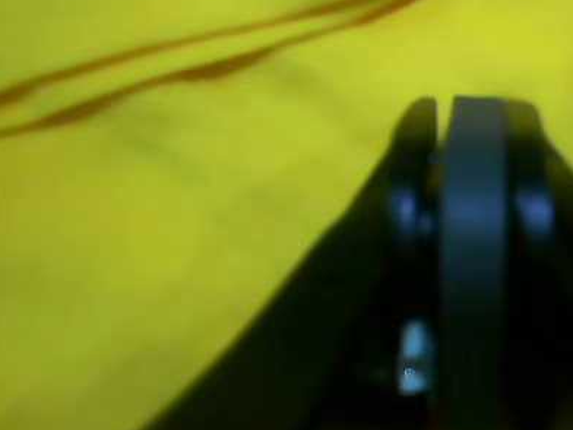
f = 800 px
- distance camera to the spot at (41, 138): 5.4 in
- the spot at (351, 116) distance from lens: 5.2 in
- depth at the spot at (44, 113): 5.3 in
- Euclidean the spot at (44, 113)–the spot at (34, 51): 0.4 in
